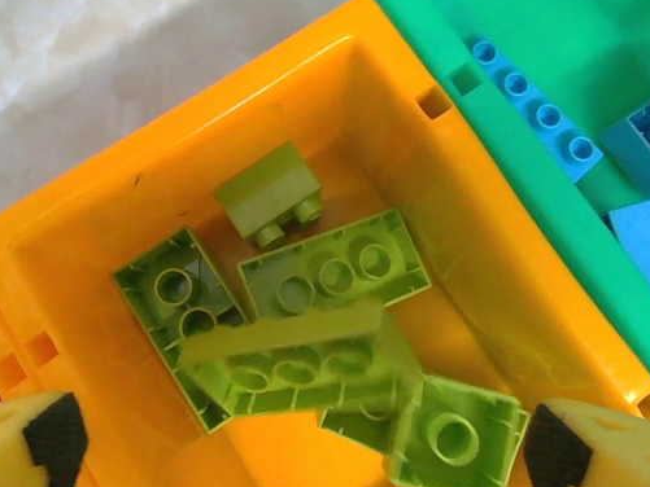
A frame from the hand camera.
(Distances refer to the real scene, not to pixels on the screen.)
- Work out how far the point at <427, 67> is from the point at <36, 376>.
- 121mm
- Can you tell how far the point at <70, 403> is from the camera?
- 89mm
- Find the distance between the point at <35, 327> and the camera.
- 117mm
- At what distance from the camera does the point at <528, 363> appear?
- 157mm
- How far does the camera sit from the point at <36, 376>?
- 116mm
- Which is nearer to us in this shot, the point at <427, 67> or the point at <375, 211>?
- the point at <427, 67>
